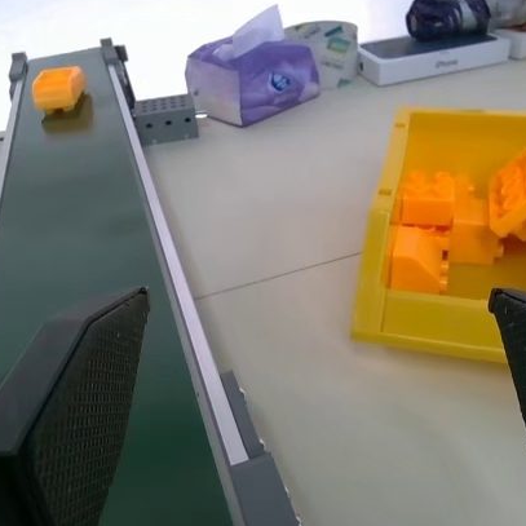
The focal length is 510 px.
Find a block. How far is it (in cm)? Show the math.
Location: (57, 85)
Edge pixels: (33, 92), (83, 87)
Span in pixels = √((83 − 33)² + (92 − 87)²) = 50 px
True span ≈ 4.4 cm
Distance = focal length × true span ÷ span in pixels = 510 × 4.4 ÷ 50 = 44.9 cm
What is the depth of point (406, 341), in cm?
24.7
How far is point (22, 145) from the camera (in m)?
0.38
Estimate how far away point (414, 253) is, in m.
0.29
